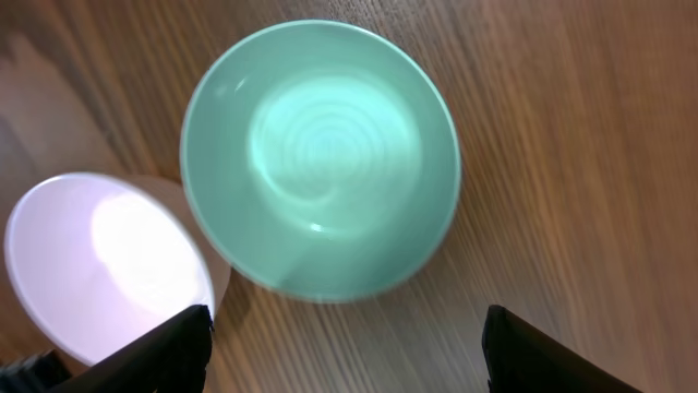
Checking: how far is the spot at (x=653, y=328) from my camera right now?
(A) 41.5 cm (B) 20.1 cm
Answer: B
Checking: how far is the pale cup located at (x=104, y=262) from my camera right now?
(A) 23.7 cm (B) 107.4 cm (C) 50.4 cm (D) 228.9 cm
Answer: A
Checking: how far is the spot at (x=529, y=109) from my camera right now?
(A) 5.7 cm (B) 17.9 cm (C) 10.1 cm (D) 31.7 cm
Answer: B
Checking: how far is the mint bowl located at (x=320, y=158) from my camera right now?
(A) 13.5 cm (B) 29.6 cm (C) 20.0 cm (D) 9.1 cm
Answer: C
Checking: how far is the spot at (x=494, y=176) from my camera right now?
(A) 9.8 cm (B) 2.6 cm (C) 5.0 cm (D) 19.0 cm
Answer: D
Checking: how far is the spot at (x=477, y=192) from my camera right now?
(A) 32.0 cm (B) 19.4 cm (C) 11.8 cm (D) 7.1 cm
Answer: B
Is the spot at (x=515, y=66) farther from the camera than the spot at (x=128, y=242)?
(A) No (B) Yes
Answer: A
Please tell me the depth of the spot at (x=85, y=295) as seen from the camera.
(A) 22.1 cm (B) 40.7 cm (C) 12.0 cm
Answer: A
